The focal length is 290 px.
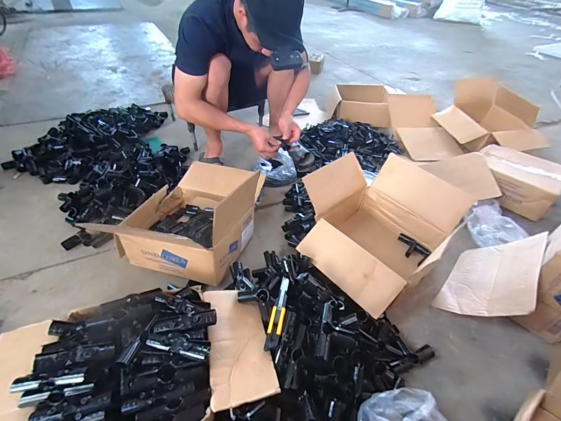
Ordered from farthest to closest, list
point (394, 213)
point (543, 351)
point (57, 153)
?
point (57, 153), point (394, 213), point (543, 351)

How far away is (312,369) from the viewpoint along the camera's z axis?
63.6 cm

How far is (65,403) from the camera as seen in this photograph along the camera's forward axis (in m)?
0.522

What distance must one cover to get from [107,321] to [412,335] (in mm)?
783

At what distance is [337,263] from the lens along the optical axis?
863 millimetres

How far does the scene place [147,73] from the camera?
2225 mm

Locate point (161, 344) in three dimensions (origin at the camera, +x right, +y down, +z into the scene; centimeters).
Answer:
(-24.5, 27.6, 60.0)

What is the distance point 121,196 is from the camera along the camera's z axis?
1075 millimetres

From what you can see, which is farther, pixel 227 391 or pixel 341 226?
pixel 341 226

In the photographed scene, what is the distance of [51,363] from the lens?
0.547 metres

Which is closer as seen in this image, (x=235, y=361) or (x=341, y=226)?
(x=235, y=361)

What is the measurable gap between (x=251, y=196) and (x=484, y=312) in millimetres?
739

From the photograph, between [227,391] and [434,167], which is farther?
[434,167]

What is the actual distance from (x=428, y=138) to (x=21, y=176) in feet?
6.614

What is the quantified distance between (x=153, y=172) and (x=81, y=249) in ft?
1.198

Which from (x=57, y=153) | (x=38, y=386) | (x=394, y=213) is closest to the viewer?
(x=38, y=386)

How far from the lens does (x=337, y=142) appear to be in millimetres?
1533

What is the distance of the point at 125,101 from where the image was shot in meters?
1.906

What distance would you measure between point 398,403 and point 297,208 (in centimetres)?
72.1

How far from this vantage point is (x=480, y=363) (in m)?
0.760

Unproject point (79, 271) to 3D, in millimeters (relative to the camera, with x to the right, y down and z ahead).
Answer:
(-644, 195, 934)

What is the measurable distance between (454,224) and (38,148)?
1.727 metres

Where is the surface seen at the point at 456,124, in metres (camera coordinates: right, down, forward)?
(1.013, -0.496, 1.684)
